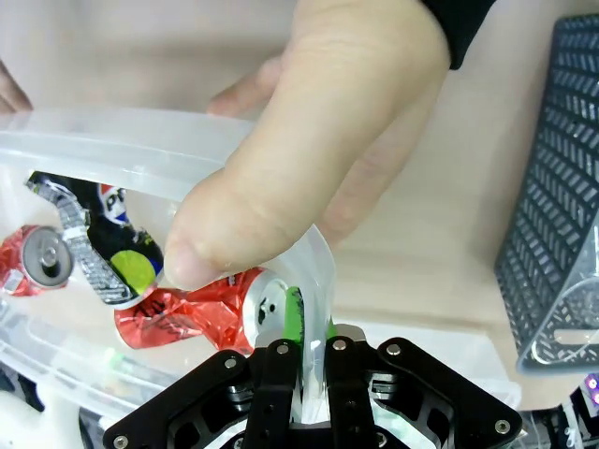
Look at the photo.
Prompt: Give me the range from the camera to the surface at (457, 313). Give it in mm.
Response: 357 millimetres

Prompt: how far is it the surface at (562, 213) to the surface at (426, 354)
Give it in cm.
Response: 18.6 centimetres

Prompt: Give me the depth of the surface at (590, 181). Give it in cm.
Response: 16.2 centimetres

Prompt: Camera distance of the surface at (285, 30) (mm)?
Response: 239 millimetres

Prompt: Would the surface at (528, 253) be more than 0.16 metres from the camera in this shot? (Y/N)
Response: Y

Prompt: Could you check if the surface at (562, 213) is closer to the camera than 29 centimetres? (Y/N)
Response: Y

